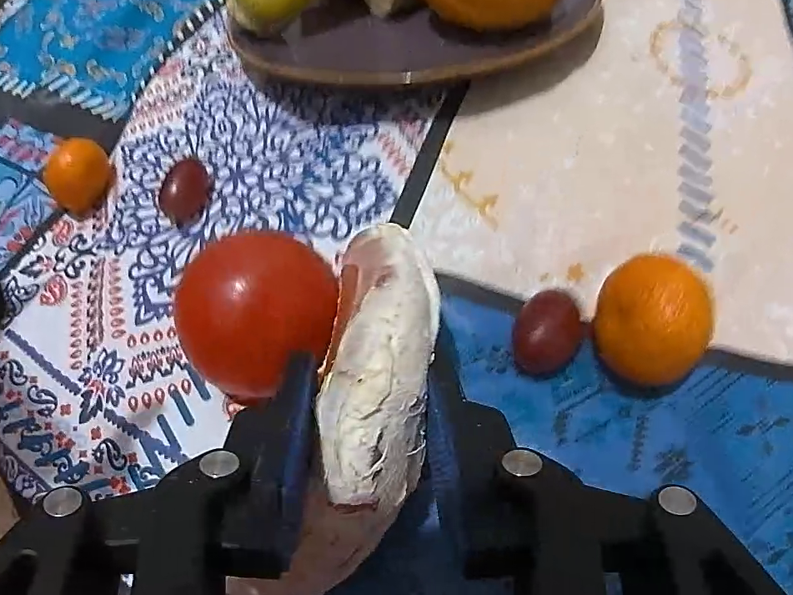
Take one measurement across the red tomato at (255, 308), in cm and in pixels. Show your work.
True size ≈ 4.8 cm
Edge pixels: (187, 356), (324, 261)
Size in pixels = sqrt((324 - 187)^2 + (356 - 261)^2) = 167 px
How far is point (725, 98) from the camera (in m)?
0.182
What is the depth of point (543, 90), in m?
0.202
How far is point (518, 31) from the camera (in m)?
0.213
